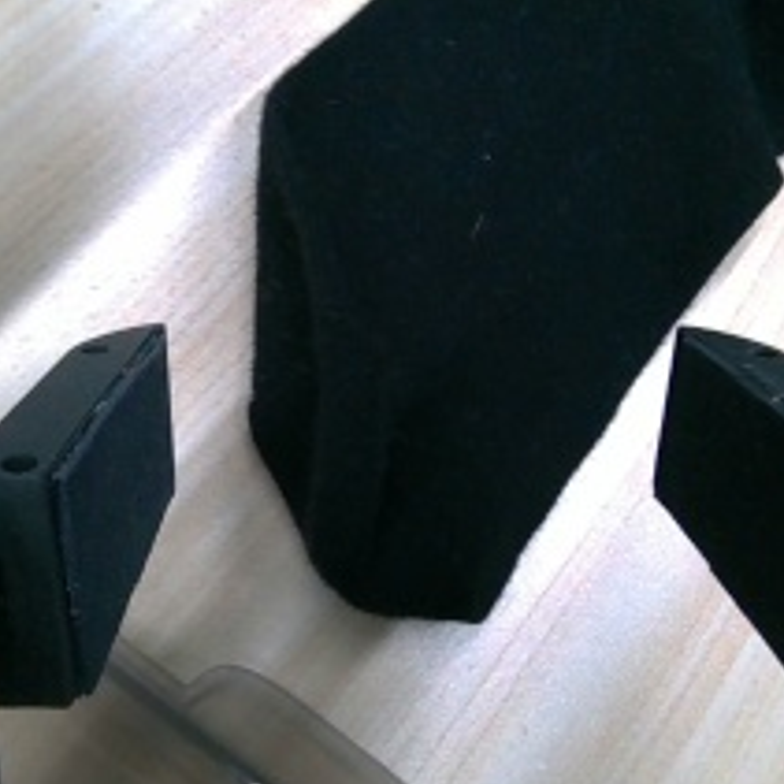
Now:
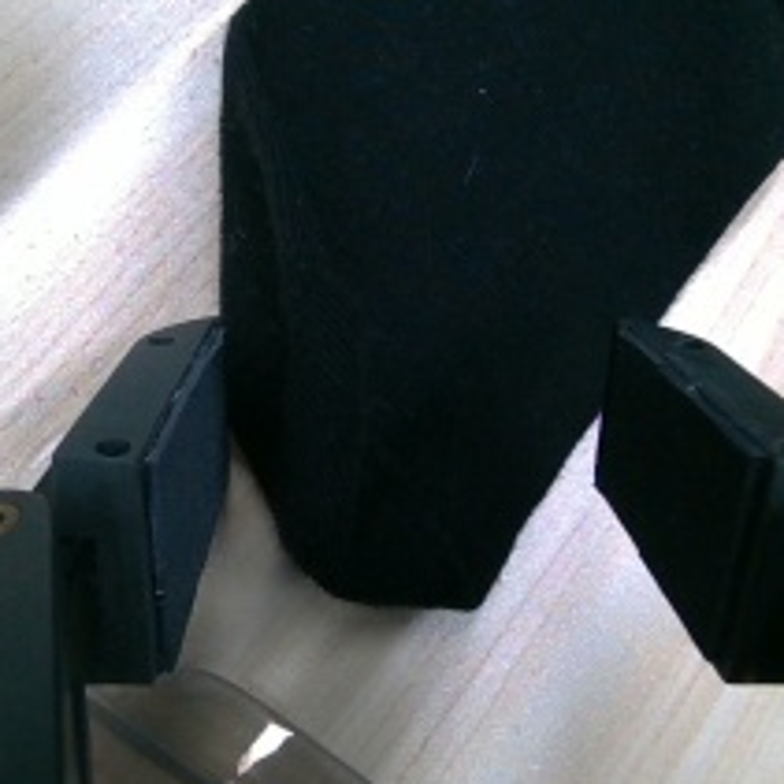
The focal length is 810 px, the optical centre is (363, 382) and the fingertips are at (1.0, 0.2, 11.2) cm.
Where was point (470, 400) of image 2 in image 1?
[480, 430]
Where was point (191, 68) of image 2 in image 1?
[235, 132]
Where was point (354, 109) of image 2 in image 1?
[379, 169]
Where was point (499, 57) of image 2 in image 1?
[502, 126]
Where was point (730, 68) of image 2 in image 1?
[709, 136]
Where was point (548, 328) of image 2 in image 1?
[550, 366]
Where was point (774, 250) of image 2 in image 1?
[758, 296]
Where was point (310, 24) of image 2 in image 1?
[335, 98]
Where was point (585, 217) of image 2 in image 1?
[584, 266]
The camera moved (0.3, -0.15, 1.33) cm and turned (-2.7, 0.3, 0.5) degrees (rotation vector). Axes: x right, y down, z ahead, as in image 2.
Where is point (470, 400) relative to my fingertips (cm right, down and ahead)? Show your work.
Match in image 1: (480, 430)
Lens distortion: small, but the parallax is too slight for a reliable depth
Estimated depth ≈ 10.8 cm
Right of the camera = (x − centre x) × depth / focal length = (470 − 363) × 10.8 / 810 = 1.4 cm
Down from the camera = (y − centre y) × depth / focal length = (400 − 382) × 10.8 / 810 = 0.2 cm
Offset = (right, down, depth) − fingertips = (1.4, 0.2, 10.8) − (1.0, 0.2, 11.2) = (0.4, 0.0, -0.4) cm
Is that point where the fingertips would close? yes
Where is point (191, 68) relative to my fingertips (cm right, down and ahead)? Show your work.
Match in image 1: (235, 132)
Lens distortion: small
Without the rotation = (235, 132) rotated by (2.7, -0.3, -0.5) degrees = (226, 90)
Shift in x = 226 − 191 = 35 px
Pixels from centre = 226 − 363 = -137 px
Depth = (focal length × move right − pixels from centre × move ahead) / shift = (810 × 0.3 − (-137) × 1.33) / 35 = (243 − (-182.21)) / 35 = 425.21 / 35 = 12.1 cm
Right of the camera = (x − centre x) × depth / focal length = (191 − 363) × 12.1 / 810 = -2.6 cm
Down from the camera = (y − centre y) × depth / focal length = (68 − 382) × 12.1 / 810 = -4.7 cm
Offset = (right, down, depth) − fingertips = (-2.6, -4.7, 12.1) − (1.0, 0.2, 11.2) = (-3.6, -4.9, 0.9) cm
Is that point where the fingertips would close? no
